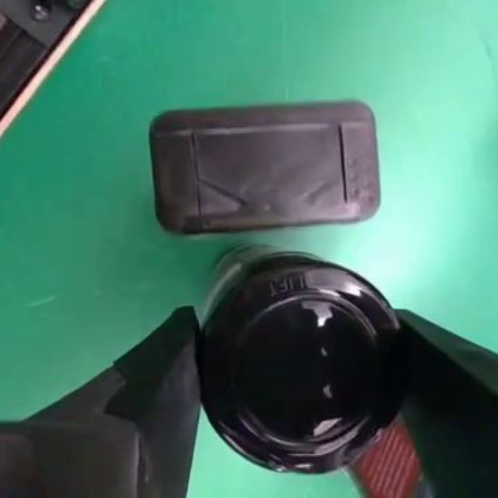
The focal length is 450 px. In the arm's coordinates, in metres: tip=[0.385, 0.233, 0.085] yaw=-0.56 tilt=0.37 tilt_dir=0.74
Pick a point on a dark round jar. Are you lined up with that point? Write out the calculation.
Dark round jar: pixel (300, 356)
Where the gripper would land: (299, 327)
Gap right in the image ≈ -0.004 m
Gap up in the image ≈ -0.004 m
Image right, in the arm's axes = (cos(yaw), sin(yaw)) = (cos(-0.56), sin(-0.56)) = (0.847, -0.531)
Image up, in the arm's axes = (-sin(yaw), cos(yaw)) = (0.531, 0.847)
Move = gap right · image right + gap up · image up = -0.004 · (0.847, -0.531) + (-0.004) · (0.531, 0.847) = (-0.006, -0.001) m
Target = tip + move = (0.385, 0.233) + (-0.006, -0.001) = (0.379, 0.232) m
Length of the move = √((-0.006)² + (-0.001)²) = 0.006 m
Lined up (within 0.02 m)? 0.006 < 0.02, so yes
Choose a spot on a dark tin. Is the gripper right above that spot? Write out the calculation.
Dark tin: pixel (263, 168)
Where the gripper would land: (299, 327)
Gap right in the image ≈ -0.009 m
Gap up in the image ≈ 0.038 m
Image right, in the arm's axes = (cos(yaw), sin(yaw)) = (cos(-0.56), sin(-0.56)) = (0.847, -0.531)
Image up, in the arm's axes = (-sin(yaw), cos(yaw)) = (0.531, 0.847)
Move = gap right · image right + gap up · image up = -0.009 · (0.847, -0.531) + 0.038 · (0.531, 0.847) = (0.013, 0.037) m
Target = tip + move = (0.385, 0.233) + (0.013, 0.037) = (0.398, 0.270) m
Length of the move = √(0.013² + 0.037²) = 0.039 m
Lined up (within 0.02 m)? 0.039 ≥ 0.02, so no
